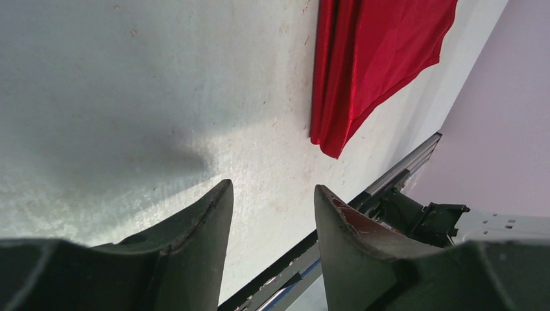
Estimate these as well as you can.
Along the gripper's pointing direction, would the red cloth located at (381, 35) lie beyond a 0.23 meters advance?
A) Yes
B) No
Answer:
B
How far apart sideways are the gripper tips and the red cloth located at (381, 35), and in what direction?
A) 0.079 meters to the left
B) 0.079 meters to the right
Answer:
B
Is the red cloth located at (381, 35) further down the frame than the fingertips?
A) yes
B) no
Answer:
B
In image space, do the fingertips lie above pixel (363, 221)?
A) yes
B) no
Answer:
A
